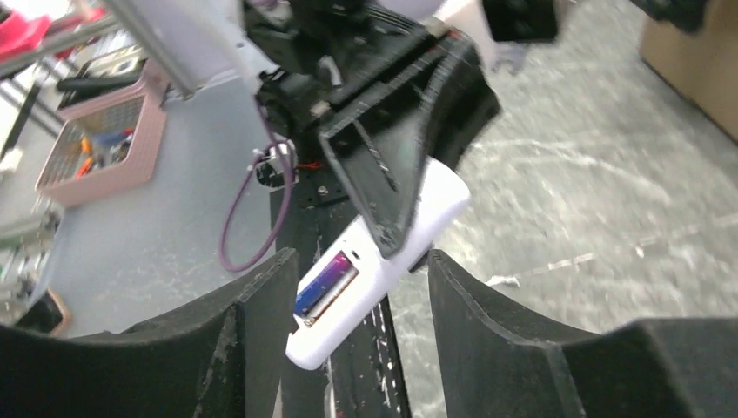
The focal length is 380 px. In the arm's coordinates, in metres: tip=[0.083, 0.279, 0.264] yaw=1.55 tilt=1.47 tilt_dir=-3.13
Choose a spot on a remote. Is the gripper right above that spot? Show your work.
Remote: at (380, 273)
Spot straight below the gripper: (445, 374)
Error right in the image: about -0.006 m
Error up in the image: about 0.016 m
Image right, in the arm's axes = (cos(yaw), sin(yaw)) = (cos(1.55), sin(1.55)) = (0.021, 1.000)
Image up, in the arm's axes = (-sin(yaw), cos(yaw)) = (-1.000, 0.021)
Move = error right * image right + error up * image up = -0.006 * (0.021, 1.000) + 0.016 * (-1.000, 0.021) = (-0.016, -0.006) m
Target = tip + move = (0.083, 0.279) + (-0.016, -0.006) = (0.067, 0.273) m
Distance to move = sqrt((-0.016)^2 + (-0.006)^2) = 0.017 m
Lined up (within 0.02 m)? 0.017 < 0.02, so yes
